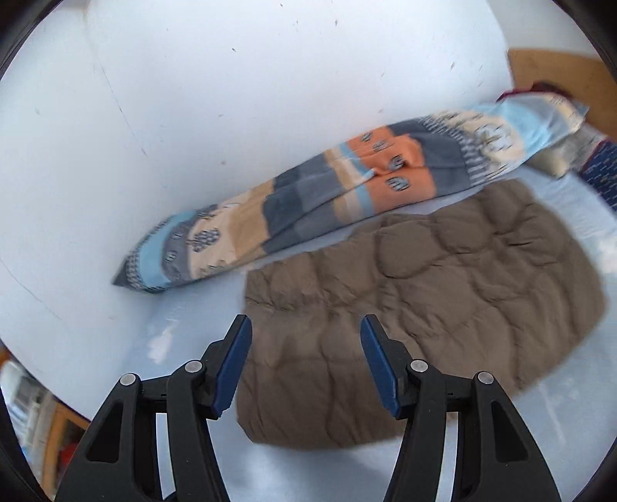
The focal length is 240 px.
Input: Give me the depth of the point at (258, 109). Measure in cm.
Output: about 83.3cm
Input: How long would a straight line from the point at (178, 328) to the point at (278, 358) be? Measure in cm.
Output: about 46.2cm
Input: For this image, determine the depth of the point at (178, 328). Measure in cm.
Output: about 58.7cm
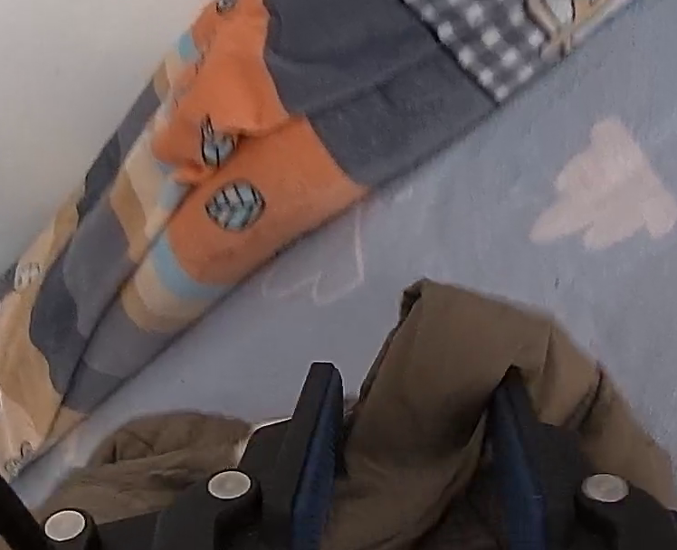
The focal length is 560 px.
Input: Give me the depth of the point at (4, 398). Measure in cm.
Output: about 65.6cm
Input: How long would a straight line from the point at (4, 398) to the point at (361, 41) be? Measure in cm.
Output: about 65.4cm
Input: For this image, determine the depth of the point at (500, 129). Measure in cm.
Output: about 37.4cm
